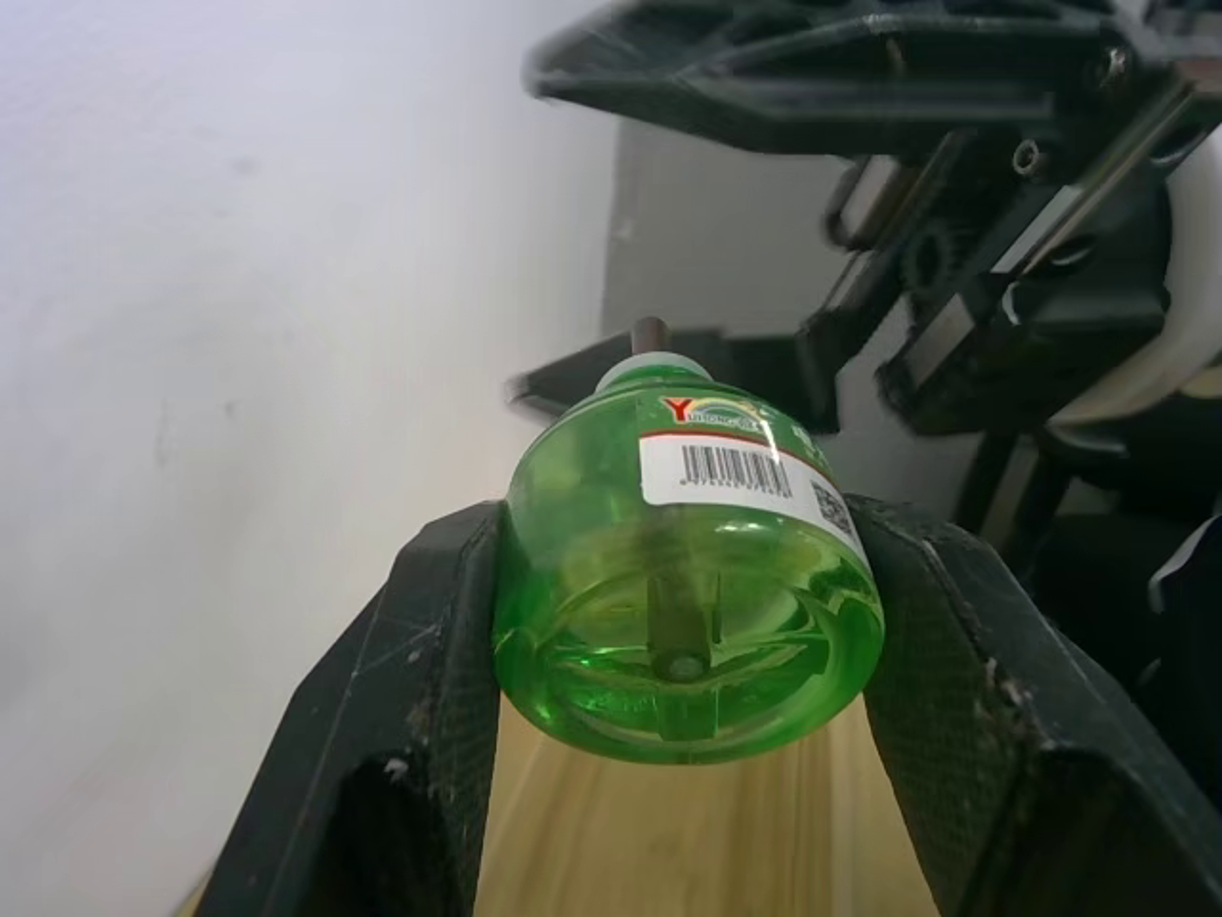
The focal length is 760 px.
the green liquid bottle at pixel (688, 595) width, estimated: 40 mm.
